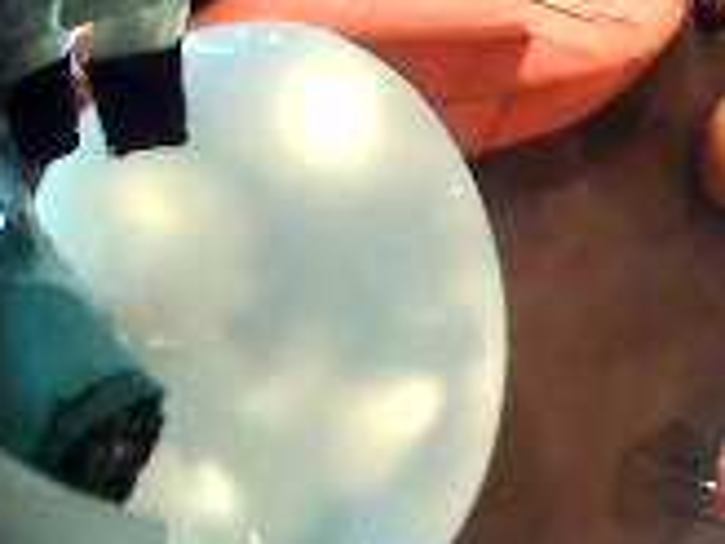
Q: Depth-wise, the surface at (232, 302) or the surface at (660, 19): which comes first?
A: The surface at (232, 302)
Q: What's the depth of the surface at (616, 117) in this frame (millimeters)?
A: 1085 mm
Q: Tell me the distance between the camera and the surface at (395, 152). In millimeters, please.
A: 398 mm
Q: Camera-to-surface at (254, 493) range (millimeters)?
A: 361 mm
